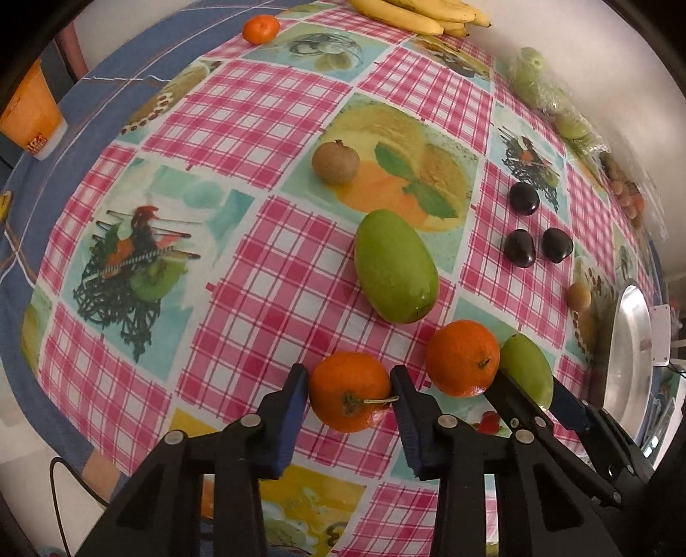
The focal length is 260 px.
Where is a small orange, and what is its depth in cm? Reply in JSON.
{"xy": [346, 379], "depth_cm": 10.0}
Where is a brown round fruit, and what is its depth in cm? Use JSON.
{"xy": [334, 161], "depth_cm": 12.5}
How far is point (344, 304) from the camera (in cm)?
13.5
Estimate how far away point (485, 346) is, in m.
0.111
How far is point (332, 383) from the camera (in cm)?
10.0
